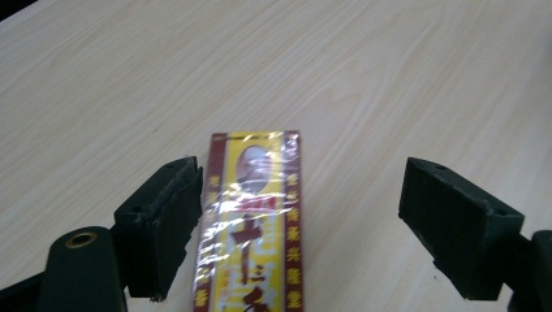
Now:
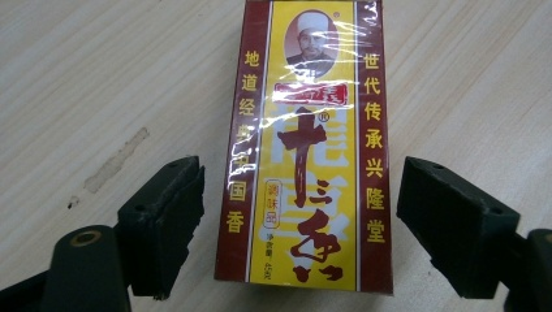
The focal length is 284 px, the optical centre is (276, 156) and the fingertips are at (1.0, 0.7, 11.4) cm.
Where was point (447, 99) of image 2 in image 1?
[348, 205]
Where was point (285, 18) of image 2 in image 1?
[237, 151]
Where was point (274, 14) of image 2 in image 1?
[229, 149]
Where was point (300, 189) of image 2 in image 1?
[244, 272]
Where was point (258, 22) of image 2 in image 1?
[219, 155]
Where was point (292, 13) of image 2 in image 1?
[241, 148]
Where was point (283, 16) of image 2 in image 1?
[235, 150]
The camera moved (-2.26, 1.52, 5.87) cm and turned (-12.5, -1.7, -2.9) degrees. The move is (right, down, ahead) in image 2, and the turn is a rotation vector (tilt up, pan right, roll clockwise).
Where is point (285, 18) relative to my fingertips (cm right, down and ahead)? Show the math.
In image 1: (237, 151)
Lens distortion: small
With the camera's turn undone = (237, 151) rotated by (12.5, 1.7, 2.9) degrees = (246, 86)
Shift in y = 86 − 18 = 68 px
Pixels from centre = 86 − 156 = -70 px
Depth = (focal length × move down − pixels from centre × move ahead) ÷ shift = (284 × 1.52 − (-70) × 5.87) ÷ 68 = (431.68 − (-410.9)) ÷ 68 = 842.58 ÷ 68 = 12.4 cm
Right of the camera = (x − centre x) × depth ÷ focal length = (285 − 276) × 12.4 ÷ 284 = 0.4 cm
Down from the camera = (y − centre y) × depth ÷ focal length = (18 − 156) × 12.4 ÷ 284 = -6.0 cm
From the fingertips = (right, down, depth) − fingertips = (0.4, -6.0, 12.4) − (1.0, 0.7, 11.4) = (-0.6, -6.7, 1.0) cm
Would the fingertips close on that exact spot? no
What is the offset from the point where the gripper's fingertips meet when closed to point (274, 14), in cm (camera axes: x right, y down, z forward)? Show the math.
In image 1: (229, 149)
Lens distortion: small
With the camera's turn undone = (229, 149) rotated by (12.5, 1.7, 2.9) degrees = (238, 84)
Shift in y = 84 − 14 = 70 px
Pixels from centre = 84 − 156 = -72 px
Depth = (focal length × move down − pixels from centre × move ahead) ÷ shift = (284 × 1.52 − (-72) × 5.87) ÷ 70 = (431.68 − (-422.64)) ÷ 70 = 854.32 ÷ 70 = 12.2 cm
Right of the camera = (x − centre x) × depth ÷ focal length = (274 − 276) × 12.2 ÷ 284 = -0.1 cm
Down from the camera = (y − centre y) × depth ÷ focal length = (14 − 156) × 12.2 ÷ 284 = -6.1 cm
From the fingertips = (right, down, depth) − fingertips = (-0.1, -6.1, 12.2) − (1.0, 0.7, 11.4) = (-1.1, -6.8, 0.8) cm
Would the fingertips close on that exact spot? no
